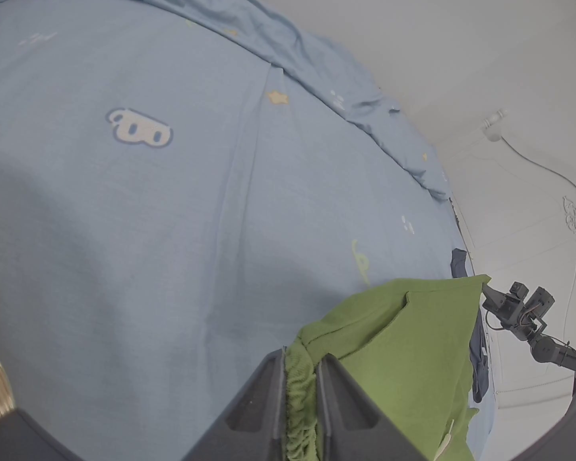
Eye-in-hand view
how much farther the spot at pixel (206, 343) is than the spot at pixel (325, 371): 0.025 m
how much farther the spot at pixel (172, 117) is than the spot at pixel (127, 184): 0.038 m
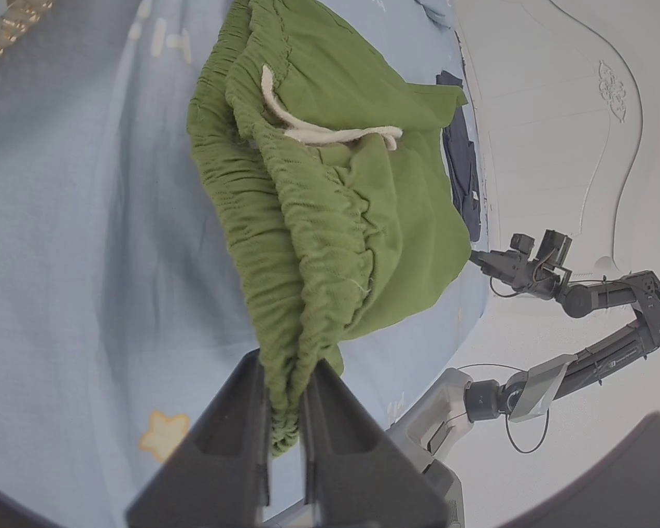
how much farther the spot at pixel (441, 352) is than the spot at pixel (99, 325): 0.420 m
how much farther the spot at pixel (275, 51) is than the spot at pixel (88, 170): 0.037 m
